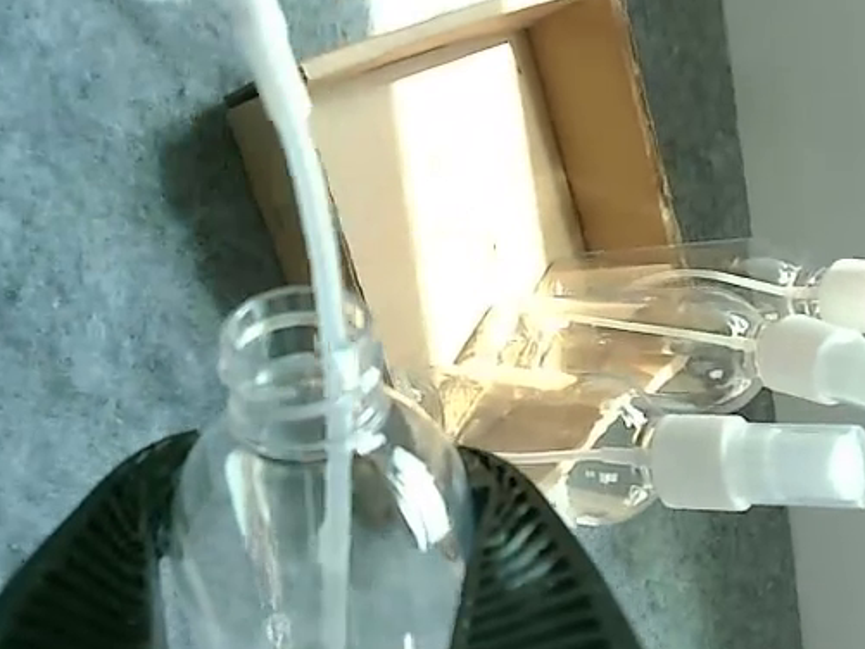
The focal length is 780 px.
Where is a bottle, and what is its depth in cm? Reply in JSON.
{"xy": [249, 499], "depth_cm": 10.9}
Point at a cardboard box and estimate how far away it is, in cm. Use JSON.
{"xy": [484, 132], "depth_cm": 29.8}
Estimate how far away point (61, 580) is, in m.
0.090
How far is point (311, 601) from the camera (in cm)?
11.0
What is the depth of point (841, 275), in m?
0.237
